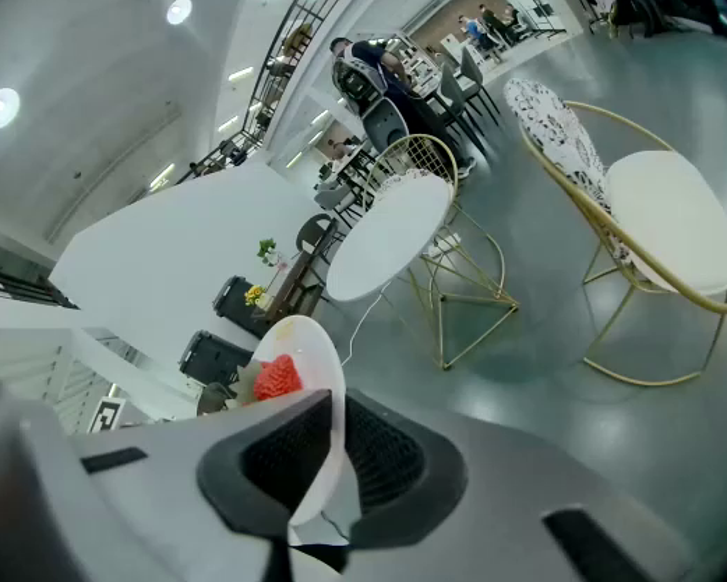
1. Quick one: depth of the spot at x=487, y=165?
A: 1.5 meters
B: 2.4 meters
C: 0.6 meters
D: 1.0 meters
A
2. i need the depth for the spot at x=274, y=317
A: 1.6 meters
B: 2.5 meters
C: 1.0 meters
A
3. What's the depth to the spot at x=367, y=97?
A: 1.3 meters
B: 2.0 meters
A
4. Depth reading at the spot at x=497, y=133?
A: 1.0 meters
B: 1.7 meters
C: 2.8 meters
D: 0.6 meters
B
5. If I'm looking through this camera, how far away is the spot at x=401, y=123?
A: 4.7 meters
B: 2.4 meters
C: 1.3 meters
C
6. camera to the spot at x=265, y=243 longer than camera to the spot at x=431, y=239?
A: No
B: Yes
B
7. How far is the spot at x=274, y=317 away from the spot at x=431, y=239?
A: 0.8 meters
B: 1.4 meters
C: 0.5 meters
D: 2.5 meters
B
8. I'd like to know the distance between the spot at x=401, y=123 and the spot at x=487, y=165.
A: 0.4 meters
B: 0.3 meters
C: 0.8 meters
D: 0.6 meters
C
